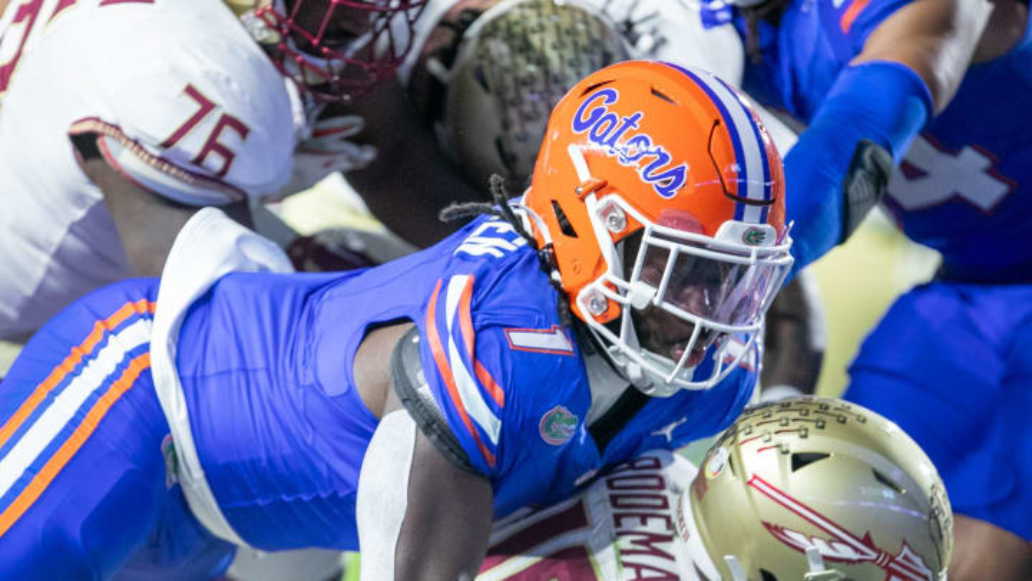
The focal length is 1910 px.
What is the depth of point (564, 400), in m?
1.733
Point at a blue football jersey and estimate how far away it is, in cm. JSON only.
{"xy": [469, 372], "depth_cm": 168.0}
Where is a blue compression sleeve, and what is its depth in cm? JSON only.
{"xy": [836, 144], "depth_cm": 200.0}
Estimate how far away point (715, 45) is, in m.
2.385
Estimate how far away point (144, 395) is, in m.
1.871
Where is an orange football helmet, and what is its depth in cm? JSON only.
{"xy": [661, 218], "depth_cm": 172.0}
